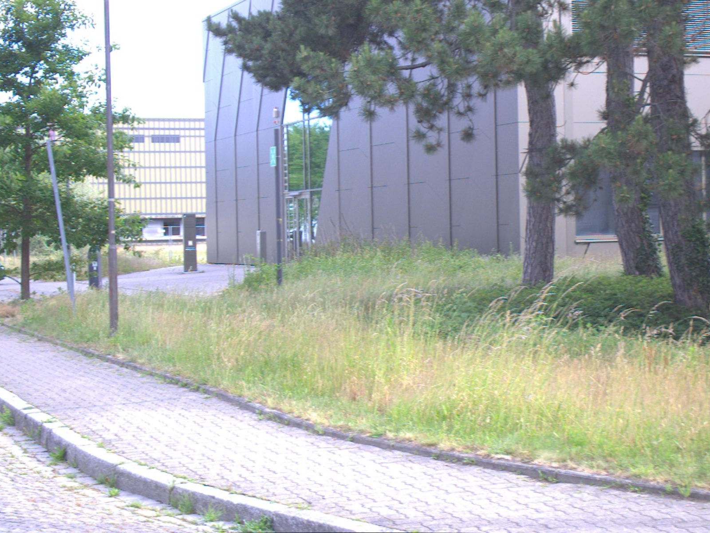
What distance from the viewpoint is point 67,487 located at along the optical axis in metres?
10.0

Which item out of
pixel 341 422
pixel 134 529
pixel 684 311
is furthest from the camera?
pixel 684 311

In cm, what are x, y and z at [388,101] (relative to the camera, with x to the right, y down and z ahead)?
(42, -203, 1887)

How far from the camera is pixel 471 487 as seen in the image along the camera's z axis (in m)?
8.88

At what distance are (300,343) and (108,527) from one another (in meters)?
7.17

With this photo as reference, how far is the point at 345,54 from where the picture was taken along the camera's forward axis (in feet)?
69.0

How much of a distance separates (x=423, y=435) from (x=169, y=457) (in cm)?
173

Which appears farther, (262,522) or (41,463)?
(41,463)

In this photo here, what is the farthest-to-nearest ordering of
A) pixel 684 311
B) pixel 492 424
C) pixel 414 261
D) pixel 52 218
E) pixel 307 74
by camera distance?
pixel 414 261
pixel 52 218
pixel 684 311
pixel 307 74
pixel 492 424

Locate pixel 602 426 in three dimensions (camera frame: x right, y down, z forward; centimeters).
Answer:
(159, 102, 982)

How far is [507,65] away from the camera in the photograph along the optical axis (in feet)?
59.1

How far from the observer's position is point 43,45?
29.7 meters

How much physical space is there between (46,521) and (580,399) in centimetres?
368

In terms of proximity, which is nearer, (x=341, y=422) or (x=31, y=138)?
(x=341, y=422)

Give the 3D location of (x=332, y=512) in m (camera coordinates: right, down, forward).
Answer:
(-0.13, 1.36, 8.48)

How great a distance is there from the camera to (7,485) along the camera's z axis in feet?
32.3

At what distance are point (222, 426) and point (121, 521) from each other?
2.97 metres

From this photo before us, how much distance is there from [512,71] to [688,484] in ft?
33.7

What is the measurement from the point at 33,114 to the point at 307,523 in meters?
22.2

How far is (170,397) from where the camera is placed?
13.6 metres

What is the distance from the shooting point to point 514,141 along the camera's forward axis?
37567mm

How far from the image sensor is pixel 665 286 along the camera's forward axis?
2501 cm

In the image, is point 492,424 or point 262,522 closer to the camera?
point 262,522
